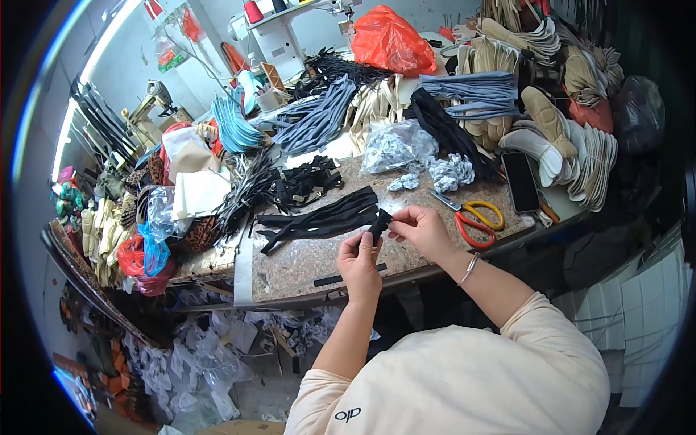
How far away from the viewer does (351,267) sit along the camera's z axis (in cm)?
34.3

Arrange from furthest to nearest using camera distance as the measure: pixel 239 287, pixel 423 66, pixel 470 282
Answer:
pixel 423 66 → pixel 239 287 → pixel 470 282

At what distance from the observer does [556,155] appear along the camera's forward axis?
357 millimetres

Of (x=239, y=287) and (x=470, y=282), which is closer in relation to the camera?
(x=470, y=282)

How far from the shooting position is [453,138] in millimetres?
507

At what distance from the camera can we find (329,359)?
1.051 feet

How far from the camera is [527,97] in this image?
0.367 m

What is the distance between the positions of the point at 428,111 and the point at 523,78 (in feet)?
0.996

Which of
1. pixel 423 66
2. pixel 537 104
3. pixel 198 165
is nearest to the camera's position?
pixel 537 104

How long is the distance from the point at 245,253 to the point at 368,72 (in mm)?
680

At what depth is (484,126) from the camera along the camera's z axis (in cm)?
47.2

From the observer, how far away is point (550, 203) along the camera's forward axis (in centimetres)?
41.4

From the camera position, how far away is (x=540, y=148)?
405mm

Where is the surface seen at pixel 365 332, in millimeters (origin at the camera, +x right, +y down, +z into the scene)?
(13, 201, 335)

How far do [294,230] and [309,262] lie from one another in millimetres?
90

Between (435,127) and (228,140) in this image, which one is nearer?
(435,127)

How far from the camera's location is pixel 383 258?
0.452 meters

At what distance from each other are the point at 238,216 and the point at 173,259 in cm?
34.3

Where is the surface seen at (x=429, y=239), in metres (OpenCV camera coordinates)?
(0.109, 0.042, 0.329)

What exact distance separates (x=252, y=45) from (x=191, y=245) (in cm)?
82.4

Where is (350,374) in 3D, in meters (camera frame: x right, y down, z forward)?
(-0.013, 0.275, 0.304)

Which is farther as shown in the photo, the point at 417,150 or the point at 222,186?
the point at 222,186

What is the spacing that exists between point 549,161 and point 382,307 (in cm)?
60.4
